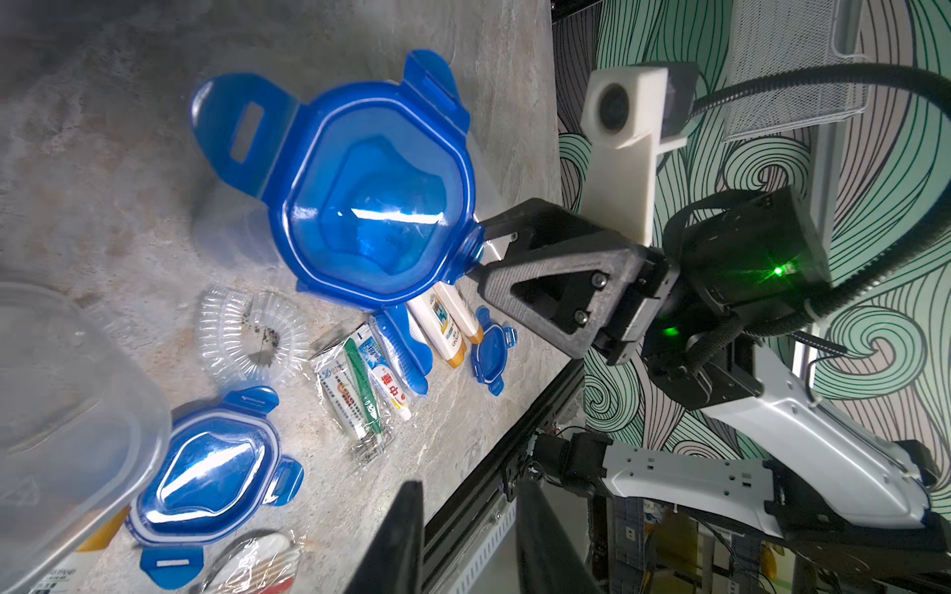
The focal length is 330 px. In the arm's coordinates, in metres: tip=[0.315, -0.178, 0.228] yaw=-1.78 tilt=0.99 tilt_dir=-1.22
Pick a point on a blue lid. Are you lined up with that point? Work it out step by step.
Blue lid: pixel (358, 166)
Going straight down, the gripper lands at: (218, 381)
Error right in the picture ≈ 0.000 m
Error up in the picture ≈ 0.100 m
Picture right, in the arm's axes = (cos(yaw), sin(yaw)) = (cos(-1.78), sin(-1.78)) = (-0.208, -0.978)
Picture up, in the arm's axes = (-sin(yaw), cos(yaw)) = (0.978, -0.208)
Move = error right × picture right + error up × picture up = 0.000 × (-0.208, -0.978) + 0.100 × (0.978, -0.208) = (0.098, -0.021) m
New position = tip + move = (0.315, -0.178) + (0.098, -0.021) = (0.413, -0.199) m
Distance to move = √(0.098² + (-0.021)²) = 0.100 m
Lined up (within 0.02 m)? 0.100 ≥ 0.02, so no
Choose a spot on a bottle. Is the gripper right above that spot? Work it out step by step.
Bottle: pixel (427, 308)
Going straight down, the gripper lands at: (218, 381)
Error right in the picture ≈ 0.184 m
Error up in the picture ≈ 0.044 m
Picture right, in the arm's axes = (cos(yaw), sin(yaw)) = (cos(-1.78), sin(-1.78)) = (-0.208, -0.978)
Picture up, in the arm's axes = (-sin(yaw), cos(yaw)) = (0.978, -0.208)
Move = error right × picture right + error up × picture up = 0.184 × (-0.208, -0.978) + 0.044 × (0.978, -0.208) = (0.005, -0.189) m
New position = tip + move = (0.315, -0.178) + (0.005, -0.189) = (0.320, -0.367) m
Distance to move = √(0.005² + (-0.189)²) = 0.189 m
Lined up (within 0.02 m)? 0.189 ≥ 0.02, so no
